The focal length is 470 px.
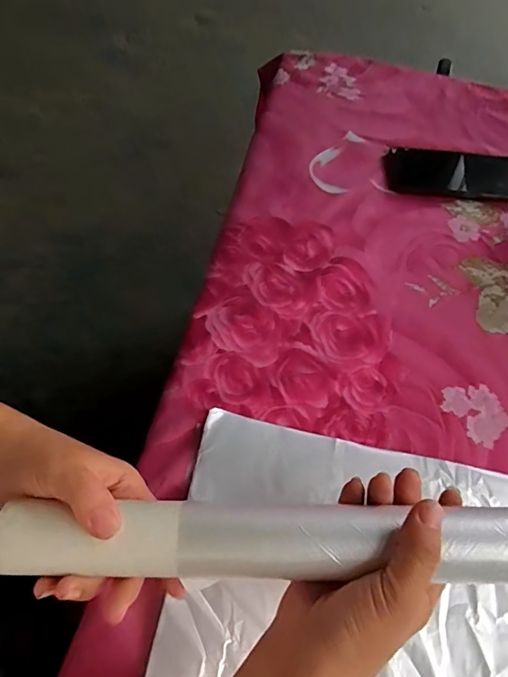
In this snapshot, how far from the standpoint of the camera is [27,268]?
1226 mm

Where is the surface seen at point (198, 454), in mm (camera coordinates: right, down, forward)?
(-46, 95, 378)

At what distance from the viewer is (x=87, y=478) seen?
23.9cm

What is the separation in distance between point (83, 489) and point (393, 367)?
0.305 meters

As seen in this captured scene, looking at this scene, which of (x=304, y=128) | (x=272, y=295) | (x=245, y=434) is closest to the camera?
(x=245, y=434)

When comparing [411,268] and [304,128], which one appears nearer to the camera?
[411,268]

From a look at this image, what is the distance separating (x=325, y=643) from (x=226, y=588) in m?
0.126

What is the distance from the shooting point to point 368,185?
1.840 feet

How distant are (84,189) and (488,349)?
127.8cm

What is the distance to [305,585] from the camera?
0.818 feet

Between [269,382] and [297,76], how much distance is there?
48.3 cm

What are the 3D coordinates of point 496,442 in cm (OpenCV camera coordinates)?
(21.6, 9.2, 40.9)

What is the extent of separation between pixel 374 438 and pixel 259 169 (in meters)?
0.352

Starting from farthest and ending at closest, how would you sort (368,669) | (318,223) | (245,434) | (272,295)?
1. (318,223)
2. (272,295)
3. (245,434)
4. (368,669)

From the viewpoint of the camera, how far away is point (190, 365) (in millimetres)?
436

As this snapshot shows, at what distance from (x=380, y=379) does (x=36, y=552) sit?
313mm

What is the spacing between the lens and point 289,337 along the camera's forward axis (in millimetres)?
450

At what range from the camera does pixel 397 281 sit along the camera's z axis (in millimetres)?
496

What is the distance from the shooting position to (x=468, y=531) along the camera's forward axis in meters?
0.247

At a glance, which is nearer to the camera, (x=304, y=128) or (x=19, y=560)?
(x=19, y=560)

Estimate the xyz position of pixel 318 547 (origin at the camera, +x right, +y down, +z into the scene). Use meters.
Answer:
(0.035, 0.113, 0.247)

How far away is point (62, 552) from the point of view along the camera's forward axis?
0.758 ft

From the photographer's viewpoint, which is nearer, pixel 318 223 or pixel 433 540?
pixel 433 540
